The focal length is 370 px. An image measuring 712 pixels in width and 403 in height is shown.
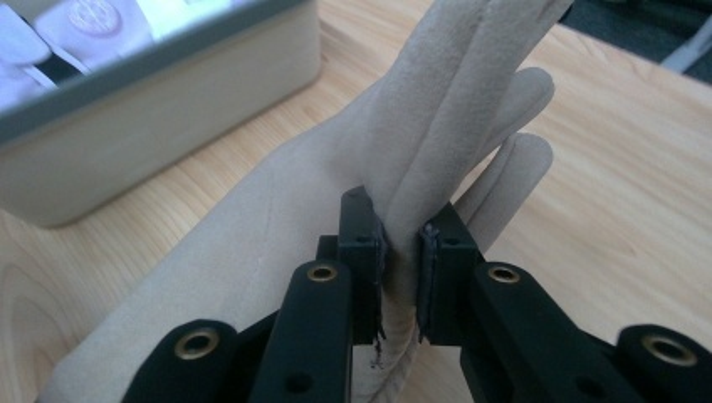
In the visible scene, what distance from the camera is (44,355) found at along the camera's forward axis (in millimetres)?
196

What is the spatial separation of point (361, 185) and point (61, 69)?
229 mm

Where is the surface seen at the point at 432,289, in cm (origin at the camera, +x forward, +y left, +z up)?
(8.0, -1.7, -1.9)

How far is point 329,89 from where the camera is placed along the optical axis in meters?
0.308

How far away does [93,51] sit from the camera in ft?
0.796

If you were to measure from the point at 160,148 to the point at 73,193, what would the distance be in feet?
0.191

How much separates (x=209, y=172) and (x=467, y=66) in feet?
0.750

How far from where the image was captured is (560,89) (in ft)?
0.972

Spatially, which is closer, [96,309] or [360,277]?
[360,277]

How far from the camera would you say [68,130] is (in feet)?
0.654

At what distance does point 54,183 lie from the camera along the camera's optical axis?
21.4cm

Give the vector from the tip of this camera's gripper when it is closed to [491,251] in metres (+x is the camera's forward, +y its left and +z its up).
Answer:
(0.105, -0.073, -0.021)

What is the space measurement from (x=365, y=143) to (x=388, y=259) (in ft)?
0.101

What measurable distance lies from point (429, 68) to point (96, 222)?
0.836 feet

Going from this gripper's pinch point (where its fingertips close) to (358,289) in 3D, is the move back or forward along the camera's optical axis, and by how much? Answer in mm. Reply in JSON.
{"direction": "back", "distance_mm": 33}

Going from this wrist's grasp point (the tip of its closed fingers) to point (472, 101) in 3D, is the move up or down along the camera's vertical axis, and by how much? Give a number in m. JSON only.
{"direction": "up", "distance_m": 0.029}

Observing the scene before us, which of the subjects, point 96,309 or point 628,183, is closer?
point 96,309

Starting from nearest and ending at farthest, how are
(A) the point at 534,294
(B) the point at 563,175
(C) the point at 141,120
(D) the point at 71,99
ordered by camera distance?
(A) the point at 534,294
(D) the point at 71,99
(C) the point at 141,120
(B) the point at 563,175

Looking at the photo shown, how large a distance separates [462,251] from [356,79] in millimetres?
265

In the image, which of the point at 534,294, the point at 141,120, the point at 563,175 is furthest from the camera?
the point at 563,175

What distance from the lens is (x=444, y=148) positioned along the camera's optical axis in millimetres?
81

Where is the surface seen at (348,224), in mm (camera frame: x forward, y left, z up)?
(86, 1, -5)

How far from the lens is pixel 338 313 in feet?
0.201

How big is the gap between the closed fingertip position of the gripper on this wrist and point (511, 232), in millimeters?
143

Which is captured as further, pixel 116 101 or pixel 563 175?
pixel 563 175

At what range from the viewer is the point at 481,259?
8.0cm

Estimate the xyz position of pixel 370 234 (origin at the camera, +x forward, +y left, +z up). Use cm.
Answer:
(8.2, -0.4, -0.7)
